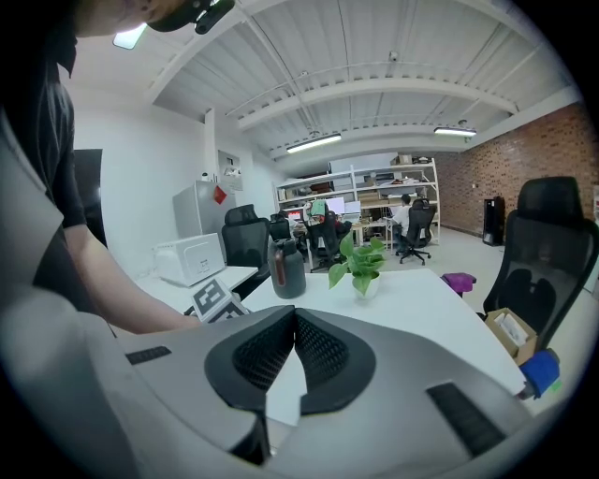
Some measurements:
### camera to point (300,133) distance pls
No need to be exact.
9 feet

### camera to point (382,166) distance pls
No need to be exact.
8 feet

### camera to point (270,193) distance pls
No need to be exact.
11 feet

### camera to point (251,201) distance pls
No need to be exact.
8 feet

